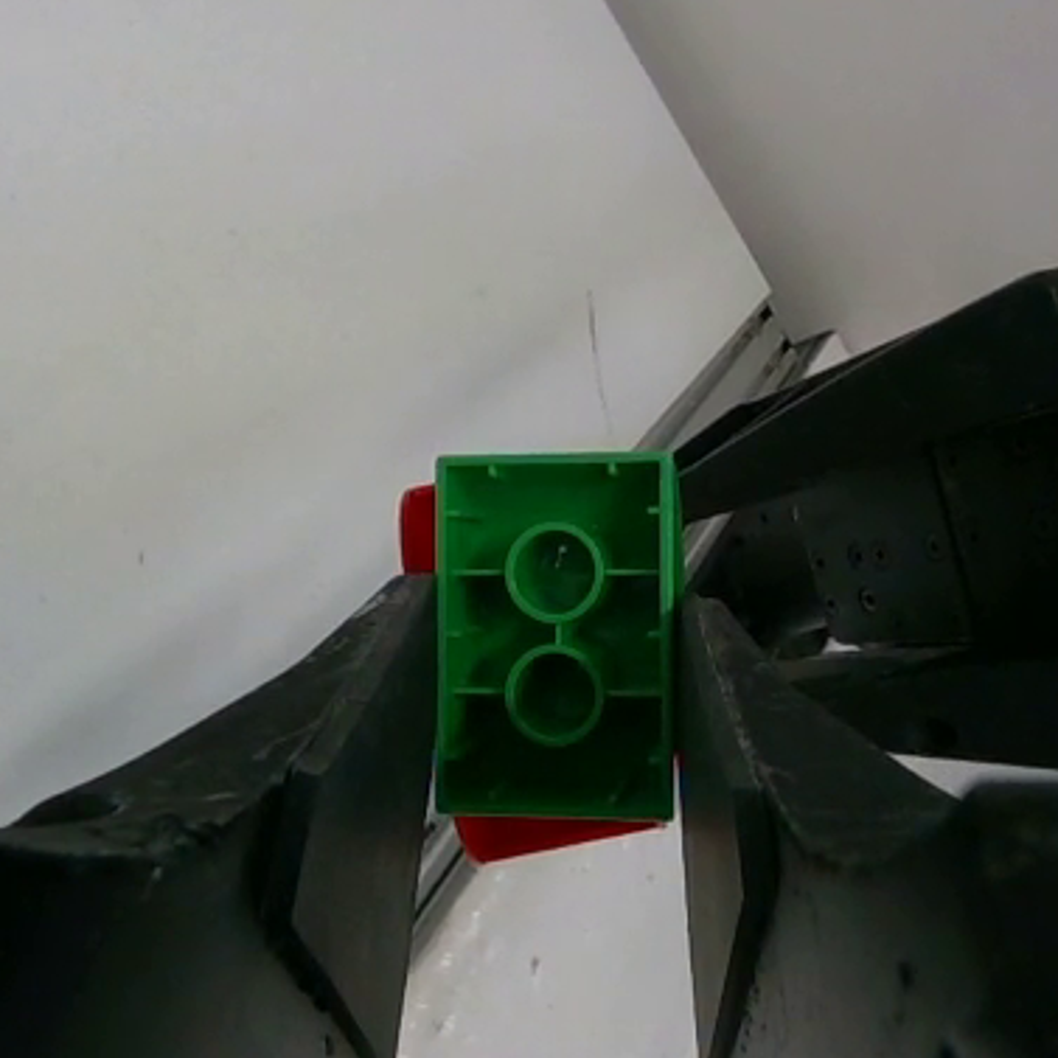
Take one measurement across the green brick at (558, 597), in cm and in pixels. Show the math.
Real span: about 4.7 cm
Edges: (557, 814), (560, 455)
Span in the image = sqrt((560 - 557)^2 + (814 - 455)^2) = 359 px
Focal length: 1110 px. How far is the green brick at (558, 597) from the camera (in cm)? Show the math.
Distance from the camera = focal length * real span / span in the image = 1110 * 4.7 / 359 = 14.5 cm
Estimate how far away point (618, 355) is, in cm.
64.3
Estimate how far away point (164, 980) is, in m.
0.06
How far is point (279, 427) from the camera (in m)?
0.44
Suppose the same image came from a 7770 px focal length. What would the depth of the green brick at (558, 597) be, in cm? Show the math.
Distance from the camera = focal length * real span / span in the image = 7770 * 4.7 / 359 = 101.7 cm
